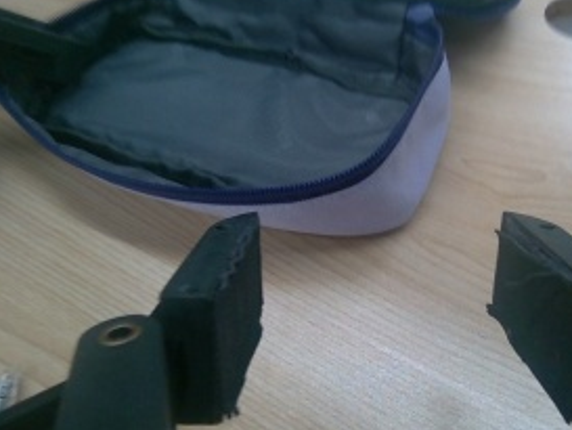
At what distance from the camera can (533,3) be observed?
0.858 feet

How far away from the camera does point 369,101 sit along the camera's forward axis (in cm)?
23.0

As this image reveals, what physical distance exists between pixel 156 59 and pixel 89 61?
0.04m

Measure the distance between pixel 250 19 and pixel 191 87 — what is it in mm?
53

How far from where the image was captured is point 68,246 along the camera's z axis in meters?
0.22

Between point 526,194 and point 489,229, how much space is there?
26 mm

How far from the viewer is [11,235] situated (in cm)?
22.8

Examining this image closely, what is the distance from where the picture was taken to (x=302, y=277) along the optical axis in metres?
0.18

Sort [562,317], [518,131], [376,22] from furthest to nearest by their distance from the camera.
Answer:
1. [376,22]
2. [518,131]
3. [562,317]

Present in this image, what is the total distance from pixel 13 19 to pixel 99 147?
0.258ft

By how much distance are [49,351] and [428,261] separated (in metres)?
0.15

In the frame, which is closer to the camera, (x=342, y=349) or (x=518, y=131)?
(x=342, y=349)

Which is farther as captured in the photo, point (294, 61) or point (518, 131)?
point (294, 61)

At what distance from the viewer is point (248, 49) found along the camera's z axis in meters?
0.27

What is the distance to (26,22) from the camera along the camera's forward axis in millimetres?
249

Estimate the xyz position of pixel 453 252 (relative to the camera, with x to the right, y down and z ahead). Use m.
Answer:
(0.067, 0.015, 0.176)

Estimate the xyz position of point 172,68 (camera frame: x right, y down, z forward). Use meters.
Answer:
(-0.064, -0.085, 0.274)

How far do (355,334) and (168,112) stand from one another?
158 millimetres

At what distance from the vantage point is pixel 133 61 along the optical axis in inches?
11.14

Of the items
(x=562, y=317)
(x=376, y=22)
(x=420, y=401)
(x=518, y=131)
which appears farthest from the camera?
(x=376, y=22)

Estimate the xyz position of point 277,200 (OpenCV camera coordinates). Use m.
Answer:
(-0.002, -0.005, 0.165)

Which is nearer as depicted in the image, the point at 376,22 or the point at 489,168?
the point at 489,168

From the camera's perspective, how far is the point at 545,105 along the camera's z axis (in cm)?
21.2
